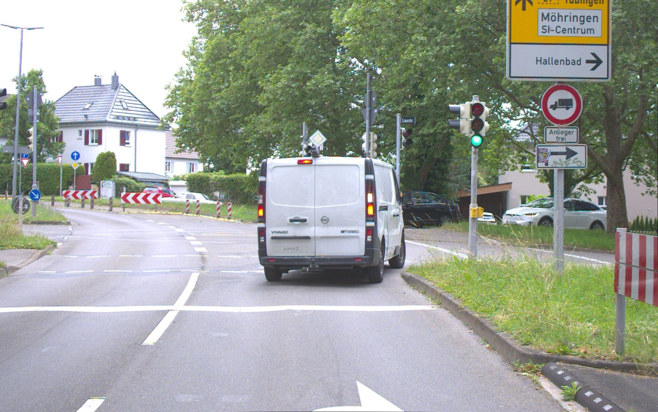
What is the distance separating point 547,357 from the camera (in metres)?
9.70

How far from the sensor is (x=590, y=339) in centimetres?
1022

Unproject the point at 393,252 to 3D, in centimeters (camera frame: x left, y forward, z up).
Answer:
(-106, 1864, -80)

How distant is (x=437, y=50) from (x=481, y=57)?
5.26 ft

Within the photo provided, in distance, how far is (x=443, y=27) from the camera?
36766 mm

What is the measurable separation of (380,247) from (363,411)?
9.06 metres

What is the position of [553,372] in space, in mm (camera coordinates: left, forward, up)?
(-1833, 9489, -1369)

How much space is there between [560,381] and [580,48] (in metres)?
8.45

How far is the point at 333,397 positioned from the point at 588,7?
31.9ft

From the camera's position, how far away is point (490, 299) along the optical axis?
13.2 metres

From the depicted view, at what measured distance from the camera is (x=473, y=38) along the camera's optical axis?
3619cm

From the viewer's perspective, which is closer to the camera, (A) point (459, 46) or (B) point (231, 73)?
(A) point (459, 46)

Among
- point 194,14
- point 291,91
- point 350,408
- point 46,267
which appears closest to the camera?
point 350,408

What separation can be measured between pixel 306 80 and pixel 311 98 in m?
1.95

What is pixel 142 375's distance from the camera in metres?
9.59

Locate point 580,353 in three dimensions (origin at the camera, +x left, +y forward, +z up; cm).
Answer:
(-210, 970, -124)

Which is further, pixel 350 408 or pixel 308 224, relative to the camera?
pixel 308 224

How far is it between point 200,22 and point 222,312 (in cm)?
5433

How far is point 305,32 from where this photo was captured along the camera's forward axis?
52.7 metres

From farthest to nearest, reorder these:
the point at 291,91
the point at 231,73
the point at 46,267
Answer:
the point at 231,73
the point at 291,91
the point at 46,267

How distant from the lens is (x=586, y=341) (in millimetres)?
10259

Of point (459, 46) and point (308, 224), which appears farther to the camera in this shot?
point (459, 46)

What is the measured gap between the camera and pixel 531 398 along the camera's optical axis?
28.0ft
